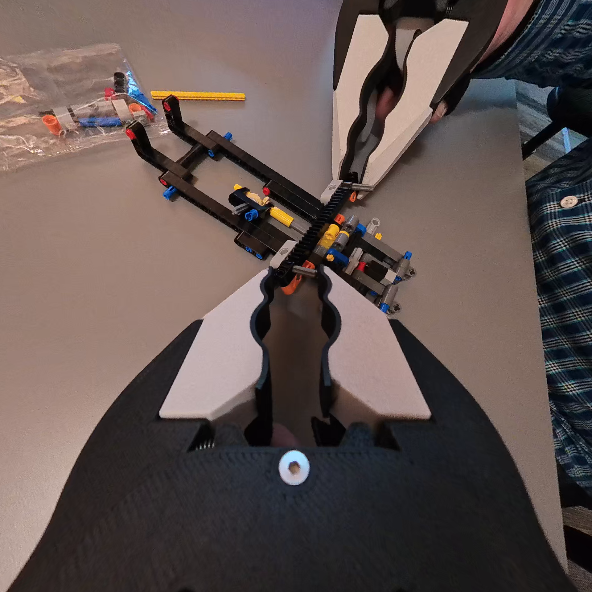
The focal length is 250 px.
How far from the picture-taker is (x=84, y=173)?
0.16 metres

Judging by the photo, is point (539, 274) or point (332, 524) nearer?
point (332, 524)

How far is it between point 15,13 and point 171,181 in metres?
0.19

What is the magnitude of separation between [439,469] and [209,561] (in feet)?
0.15

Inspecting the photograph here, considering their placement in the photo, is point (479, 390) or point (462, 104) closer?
point (479, 390)

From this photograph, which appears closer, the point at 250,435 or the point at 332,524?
the point at 332,524

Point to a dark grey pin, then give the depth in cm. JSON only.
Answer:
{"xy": [304, 269], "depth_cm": 14.1}

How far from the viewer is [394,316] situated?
182 mm

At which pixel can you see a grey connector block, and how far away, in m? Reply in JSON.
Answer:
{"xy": [283, 253], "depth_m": 0.154}

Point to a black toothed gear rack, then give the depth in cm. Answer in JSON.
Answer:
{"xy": [317, 221], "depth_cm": 16.0}

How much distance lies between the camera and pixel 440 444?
0.06 metres

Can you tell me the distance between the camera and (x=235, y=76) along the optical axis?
8.60 inches

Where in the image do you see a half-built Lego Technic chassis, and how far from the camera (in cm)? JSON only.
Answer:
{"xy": [256, 205], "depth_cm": 16.5}

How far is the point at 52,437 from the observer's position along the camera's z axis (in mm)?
117

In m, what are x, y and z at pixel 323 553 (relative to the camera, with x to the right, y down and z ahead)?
(0.004, 0.041, 0.039)

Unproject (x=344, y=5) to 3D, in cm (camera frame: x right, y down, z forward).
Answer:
(3.1, -18.5, 15.8)

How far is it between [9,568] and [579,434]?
16.71 inches

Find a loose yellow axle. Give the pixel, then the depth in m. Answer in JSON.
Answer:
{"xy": [197, 95], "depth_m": 0.196}

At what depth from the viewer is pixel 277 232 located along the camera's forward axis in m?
0.17

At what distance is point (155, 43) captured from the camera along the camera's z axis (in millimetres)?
208

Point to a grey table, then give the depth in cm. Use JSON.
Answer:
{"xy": [80, 288], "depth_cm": 14.0}

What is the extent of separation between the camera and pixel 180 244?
0.16 m

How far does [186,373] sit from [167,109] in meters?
0.18
